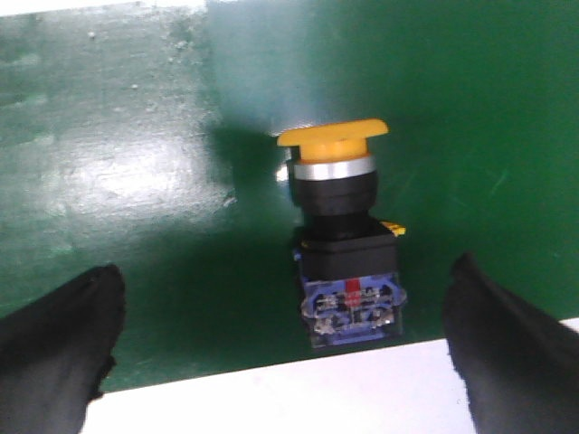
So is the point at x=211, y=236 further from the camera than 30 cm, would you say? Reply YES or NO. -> NO
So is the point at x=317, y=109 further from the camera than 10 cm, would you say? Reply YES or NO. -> YES
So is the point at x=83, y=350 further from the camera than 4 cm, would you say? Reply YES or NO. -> YES
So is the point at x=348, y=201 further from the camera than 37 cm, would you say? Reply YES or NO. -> NO
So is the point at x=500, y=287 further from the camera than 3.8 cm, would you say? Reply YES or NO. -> YES
